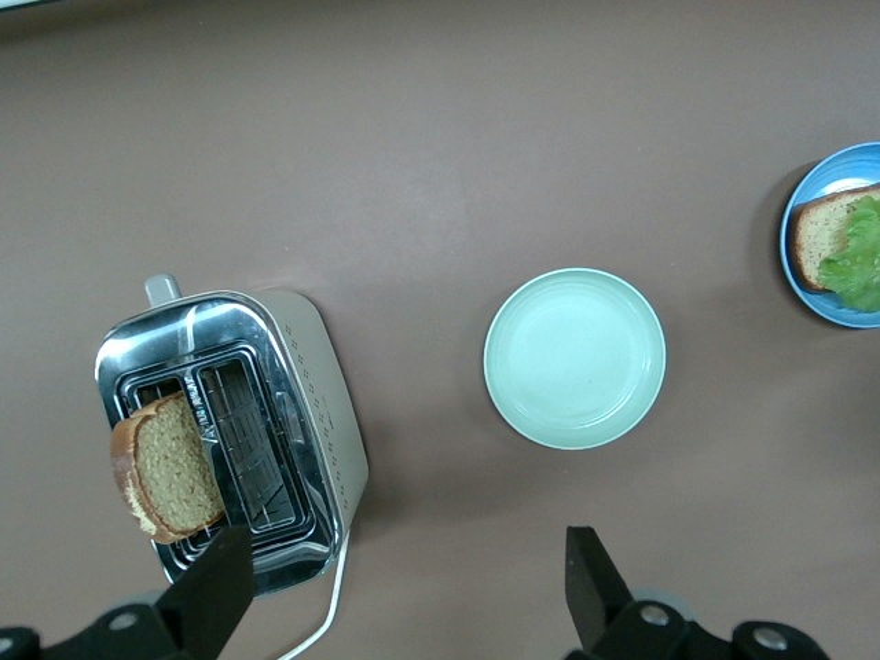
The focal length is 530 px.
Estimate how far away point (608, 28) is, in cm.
56.4
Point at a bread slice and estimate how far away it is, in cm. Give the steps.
Pixel: (162, 475)
Edges: (140, 408), (185, 537)
Size in the image = √((185 − 140)² + (537 − 408)²) = 137 px
Physical size ≈ 10.2 cm
Distance from the camera = focal length × physical size / size in the image = 530 × 10.2 / 137 = 39.5 cm
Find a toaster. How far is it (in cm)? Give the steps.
Pixel: (252, 360)
Edges: (191, 296), (288, 587)
Size in the image = √((288 − 191)² + (587 − 296)²) = 307 px
Physical size ≈ 24.5 cm
Distance from the camera = focal length × physical size / size in the image = 530 × 24.5 / 307 = 42.3 cm
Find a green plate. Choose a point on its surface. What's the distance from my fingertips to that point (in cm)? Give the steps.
Where the fingertips would meet: at (410, 537), depth ≈ 16.4 cm
Green plate: at (575, 347), depth ≈ 59.0 cm
Forward = object depth − fingertip depth = 59.0 − 16.4 = 42.6 cm
Right of the fingertips ≈ 15.5 cm
Down from the fingertips ≈ -5.0 cm
Straight-line distance = √(forward² + right² + down²) = √(42.6² + 15.5² + (-5.0)²) = 45.6 cm
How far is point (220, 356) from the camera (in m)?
0.409
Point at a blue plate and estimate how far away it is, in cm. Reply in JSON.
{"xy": [854, 168], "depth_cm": 57.4}
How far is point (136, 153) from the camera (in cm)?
57.0
